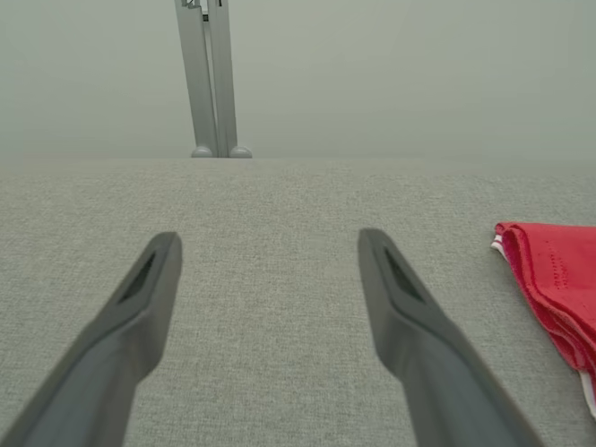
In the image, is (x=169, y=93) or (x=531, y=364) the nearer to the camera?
(x=531, y=364)

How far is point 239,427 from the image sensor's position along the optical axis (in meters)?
0.219

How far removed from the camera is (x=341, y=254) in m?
0.323

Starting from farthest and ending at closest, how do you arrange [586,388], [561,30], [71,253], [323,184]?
1. [561,30]
2. [323,184]
3. [71,253]
4. [586,388]

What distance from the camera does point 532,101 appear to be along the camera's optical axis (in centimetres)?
69.6

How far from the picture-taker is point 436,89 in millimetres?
689

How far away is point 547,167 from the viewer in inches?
18.09

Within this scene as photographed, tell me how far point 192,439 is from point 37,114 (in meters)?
0.730

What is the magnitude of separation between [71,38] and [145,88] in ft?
0.451

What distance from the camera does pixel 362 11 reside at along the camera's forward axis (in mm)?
629

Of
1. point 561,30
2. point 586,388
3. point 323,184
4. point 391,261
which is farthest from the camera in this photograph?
point 561,30

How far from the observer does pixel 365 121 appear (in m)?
0.725

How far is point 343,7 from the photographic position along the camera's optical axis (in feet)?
2.056

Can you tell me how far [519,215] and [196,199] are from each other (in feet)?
0.875

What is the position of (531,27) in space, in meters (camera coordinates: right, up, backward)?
(0.324, 0.273, -0.634)

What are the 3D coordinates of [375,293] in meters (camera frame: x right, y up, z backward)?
(0.016, -0.015, -0.096)

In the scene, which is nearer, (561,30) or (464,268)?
(464,268)

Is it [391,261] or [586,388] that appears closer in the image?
[391,261]

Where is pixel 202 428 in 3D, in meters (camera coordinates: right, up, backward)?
(-0.047, -0.101, -0.218)

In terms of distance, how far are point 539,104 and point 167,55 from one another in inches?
22.63

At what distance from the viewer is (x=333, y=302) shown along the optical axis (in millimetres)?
285

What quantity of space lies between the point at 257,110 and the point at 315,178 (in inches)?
13.49
